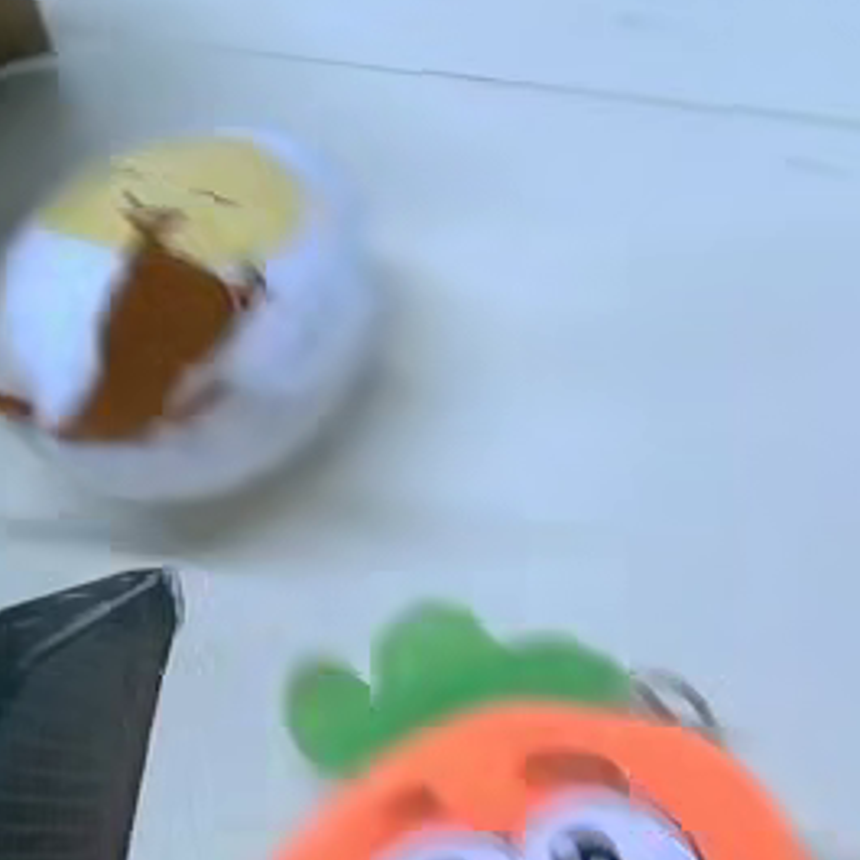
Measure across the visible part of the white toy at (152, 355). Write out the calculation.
True span ≈ 5.8 cm
Opposite edges: (54, 199), (236, 488)
Apparent span = √((236 − 54)² + (488 − 199)²) = 342 px
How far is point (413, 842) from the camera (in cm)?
13.2
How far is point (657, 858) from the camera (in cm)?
12.8
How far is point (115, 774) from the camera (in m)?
0.088
